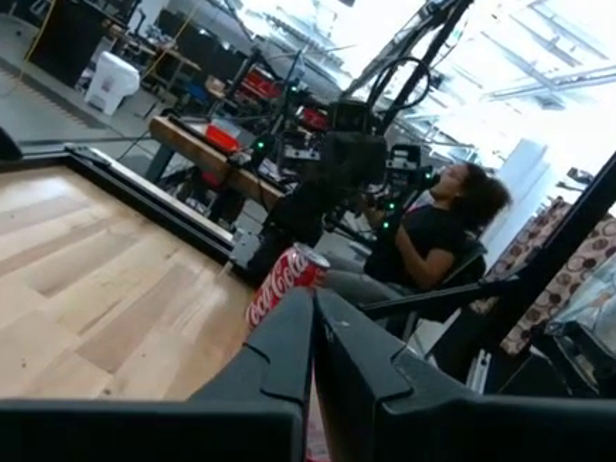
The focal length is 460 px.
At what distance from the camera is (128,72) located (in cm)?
495.9

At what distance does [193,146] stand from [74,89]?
170.74 inches

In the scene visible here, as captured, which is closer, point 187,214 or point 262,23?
point 187,214

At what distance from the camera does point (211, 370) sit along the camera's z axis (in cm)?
45.7

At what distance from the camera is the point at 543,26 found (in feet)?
13.599

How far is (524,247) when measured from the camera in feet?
12.999

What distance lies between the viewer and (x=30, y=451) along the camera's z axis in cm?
3.3

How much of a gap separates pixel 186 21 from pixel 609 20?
3.915 meters

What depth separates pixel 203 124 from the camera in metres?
2.161

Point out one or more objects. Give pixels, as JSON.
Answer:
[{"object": "seated person", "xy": [439, 228]}]

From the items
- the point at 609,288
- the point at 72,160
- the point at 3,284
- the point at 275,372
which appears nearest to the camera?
the point at 275,372

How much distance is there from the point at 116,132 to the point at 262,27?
75.95 inches

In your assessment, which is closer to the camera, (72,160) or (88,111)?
(72,160)

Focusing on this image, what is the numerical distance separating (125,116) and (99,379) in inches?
223.05

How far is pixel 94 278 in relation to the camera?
473 mm

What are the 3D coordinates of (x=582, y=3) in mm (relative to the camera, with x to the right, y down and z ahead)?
(2065, -1716, 3597)

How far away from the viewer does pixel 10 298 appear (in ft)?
1.214

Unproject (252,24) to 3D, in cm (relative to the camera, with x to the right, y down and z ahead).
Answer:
(-60.5, -223.4, 492.9)
